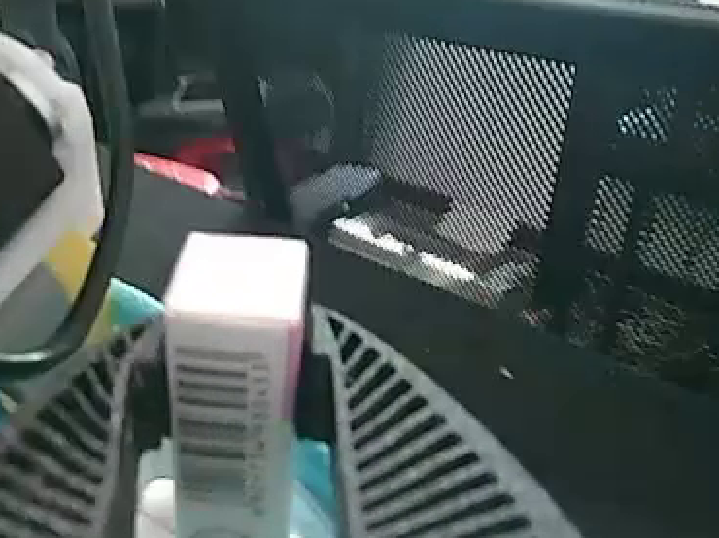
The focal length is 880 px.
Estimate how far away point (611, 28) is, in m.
0.425
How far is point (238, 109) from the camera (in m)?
0.579
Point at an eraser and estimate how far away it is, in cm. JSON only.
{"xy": [232, 414], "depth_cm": 12.2}
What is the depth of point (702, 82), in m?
0.417
